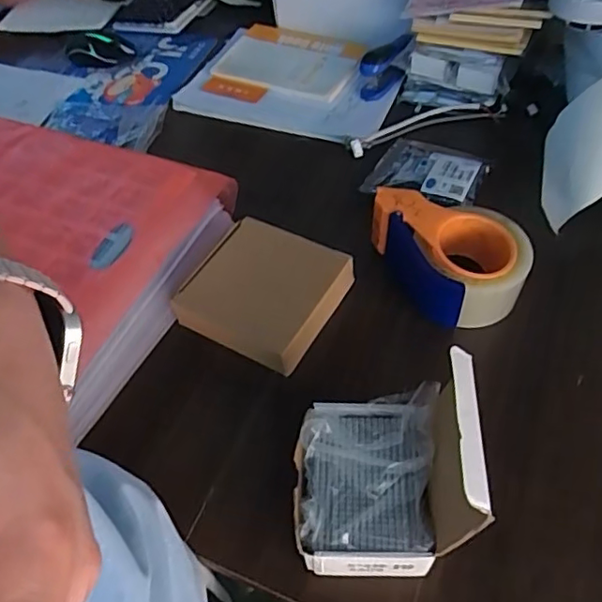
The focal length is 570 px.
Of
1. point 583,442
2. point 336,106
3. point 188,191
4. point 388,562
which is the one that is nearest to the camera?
point 388,562

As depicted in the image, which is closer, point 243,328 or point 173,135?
point 243,328

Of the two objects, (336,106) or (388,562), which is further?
(336,106)

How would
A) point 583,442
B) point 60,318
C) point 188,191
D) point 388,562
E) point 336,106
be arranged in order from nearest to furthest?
point 60,318, point 388,562, point 583,442, point 188,191, point 336,106

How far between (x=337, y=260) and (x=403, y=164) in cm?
20.7

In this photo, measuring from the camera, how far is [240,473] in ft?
1.65

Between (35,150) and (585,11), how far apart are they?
25.23 inches

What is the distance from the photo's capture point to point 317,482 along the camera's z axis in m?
0.42

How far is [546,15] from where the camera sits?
65.4 centimetres

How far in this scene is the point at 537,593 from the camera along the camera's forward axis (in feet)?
1.38

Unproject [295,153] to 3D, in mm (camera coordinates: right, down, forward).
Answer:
(-7, -193, 751)

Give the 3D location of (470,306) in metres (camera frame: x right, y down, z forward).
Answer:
(0.156, 0.005, 0.529)

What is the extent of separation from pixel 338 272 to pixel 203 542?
26.4cm

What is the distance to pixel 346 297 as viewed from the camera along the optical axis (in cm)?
59.6

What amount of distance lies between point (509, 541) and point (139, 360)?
1.201 feet

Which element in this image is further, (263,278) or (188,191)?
(188,191)

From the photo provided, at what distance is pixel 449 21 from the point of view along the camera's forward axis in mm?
681

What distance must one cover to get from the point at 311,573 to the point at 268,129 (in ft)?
1.81

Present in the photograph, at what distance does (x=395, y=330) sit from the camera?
55.6 cm

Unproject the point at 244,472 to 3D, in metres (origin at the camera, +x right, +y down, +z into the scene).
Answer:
(-0.050, 0.150, 0.504)

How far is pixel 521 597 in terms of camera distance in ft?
1.38

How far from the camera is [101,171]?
25.01 inches

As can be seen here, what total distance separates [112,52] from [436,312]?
644 millimetres
